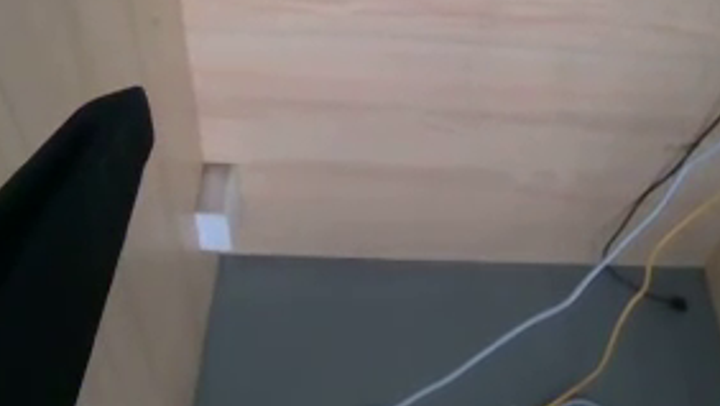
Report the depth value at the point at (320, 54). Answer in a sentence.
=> The point at (320, 54) is at a depth of 39.6 in.
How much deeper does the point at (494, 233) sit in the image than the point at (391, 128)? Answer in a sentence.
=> The camera's distance to the point at (494, 233) is greater than its distance to the point at (391, 128) by 7.0 in.
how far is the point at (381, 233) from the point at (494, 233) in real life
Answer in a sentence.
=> A straight line from the point at (494, 233) to the point at (381, 233) would be 6.6 in long.
